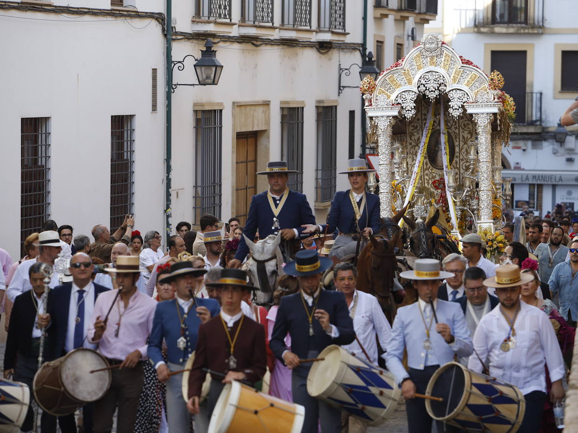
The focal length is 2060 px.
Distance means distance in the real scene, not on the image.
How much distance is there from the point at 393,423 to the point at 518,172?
48.7 m

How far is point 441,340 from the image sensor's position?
14385 mm

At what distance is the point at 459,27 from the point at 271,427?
56774mm

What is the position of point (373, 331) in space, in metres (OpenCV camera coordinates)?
(0.65, 0.88, 15.75)

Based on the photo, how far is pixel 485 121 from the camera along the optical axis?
31.6 meters

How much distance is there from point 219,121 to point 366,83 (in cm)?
441

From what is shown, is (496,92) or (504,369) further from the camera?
(496,92)

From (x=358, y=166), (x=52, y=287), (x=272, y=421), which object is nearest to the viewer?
(x=272, y=421)

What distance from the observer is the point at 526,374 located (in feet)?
46.6

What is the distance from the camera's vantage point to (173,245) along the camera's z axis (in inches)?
881

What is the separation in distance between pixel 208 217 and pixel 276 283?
20.4 ft

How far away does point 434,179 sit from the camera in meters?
34.7

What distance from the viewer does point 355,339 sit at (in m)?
15.0

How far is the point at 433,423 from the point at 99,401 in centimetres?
256

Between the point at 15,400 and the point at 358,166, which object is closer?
the point at 15,400

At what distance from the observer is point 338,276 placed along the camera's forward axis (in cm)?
1596

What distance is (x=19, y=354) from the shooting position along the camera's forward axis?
52.1ft

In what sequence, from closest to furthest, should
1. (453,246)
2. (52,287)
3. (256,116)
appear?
(52,287), (453,246), (256,116)

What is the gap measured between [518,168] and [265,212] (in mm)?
47704

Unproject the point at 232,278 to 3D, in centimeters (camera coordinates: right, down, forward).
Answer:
(-39, 42, 1403)

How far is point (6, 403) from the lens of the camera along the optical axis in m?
14.3

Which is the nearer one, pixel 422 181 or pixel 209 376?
pixel 209 376

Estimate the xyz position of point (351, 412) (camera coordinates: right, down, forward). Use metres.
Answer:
(0.44, 1.37, 14.35)
